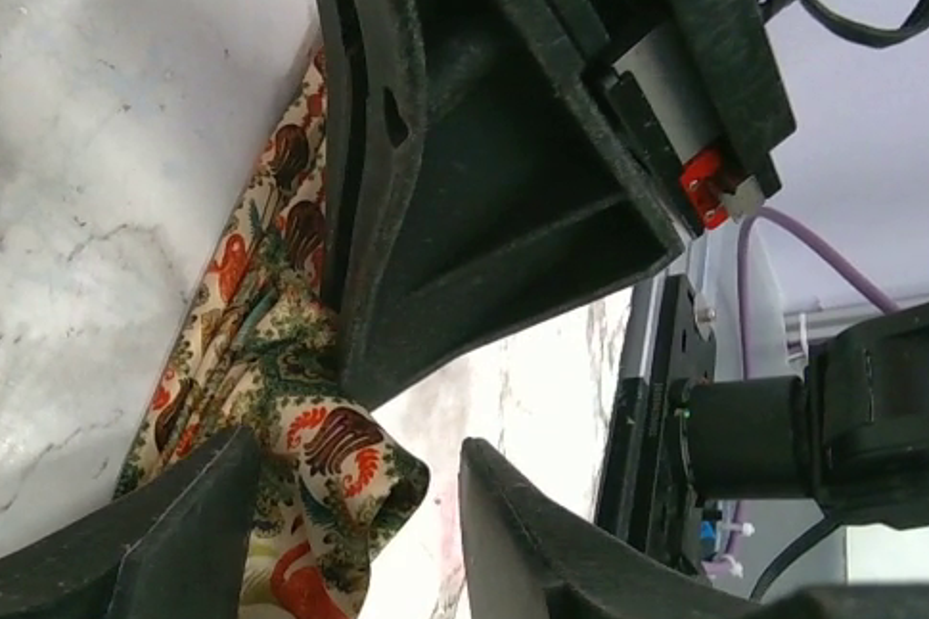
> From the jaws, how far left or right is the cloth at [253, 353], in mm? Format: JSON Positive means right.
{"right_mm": -21}
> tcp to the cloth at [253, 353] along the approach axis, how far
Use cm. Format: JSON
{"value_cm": 2.4}
